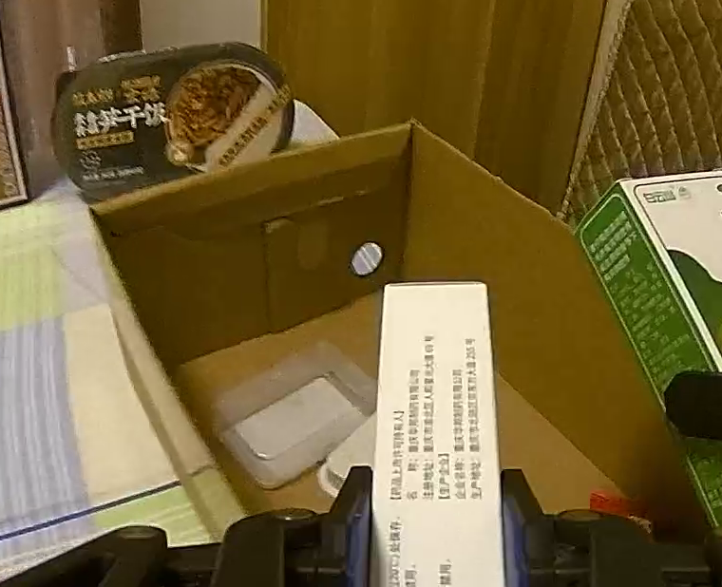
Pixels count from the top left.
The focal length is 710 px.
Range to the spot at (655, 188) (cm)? 20.9 centimeters.
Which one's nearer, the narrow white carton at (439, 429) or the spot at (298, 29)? The narrow white carton at (439, 429).
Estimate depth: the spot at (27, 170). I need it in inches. 23.0 inches.
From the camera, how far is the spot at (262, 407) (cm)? 41.7 centimeters.
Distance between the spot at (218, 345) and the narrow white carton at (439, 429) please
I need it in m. 0.331 meters.
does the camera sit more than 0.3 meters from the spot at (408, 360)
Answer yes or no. No.
